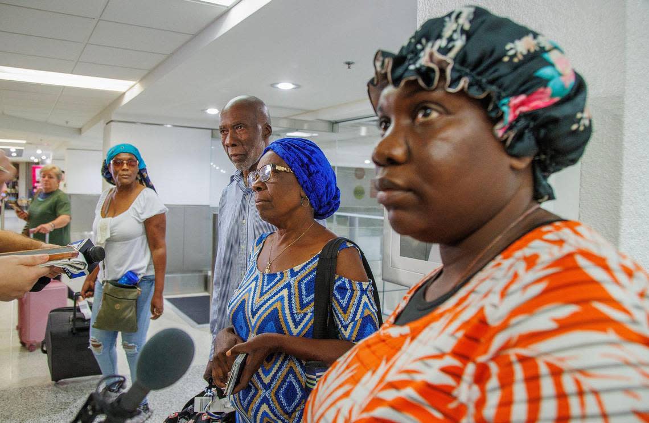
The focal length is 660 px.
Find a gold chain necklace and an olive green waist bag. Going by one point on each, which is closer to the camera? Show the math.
Gold chain necklace: pixel (270, 251), depth ≈ 226.0 cm
Olive green waist bag: pixel (118, 307), depth ≈ 343.1 cm
Comparison: 226.0 < 343.1
Answer: gold chain necklace
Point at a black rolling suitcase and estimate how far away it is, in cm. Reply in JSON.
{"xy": [69, 344], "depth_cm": 422.7}
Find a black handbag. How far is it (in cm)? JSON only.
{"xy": [324, 302], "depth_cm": 199.9}
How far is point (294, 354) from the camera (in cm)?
195.4
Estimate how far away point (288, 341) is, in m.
1.957
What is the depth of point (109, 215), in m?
3.575
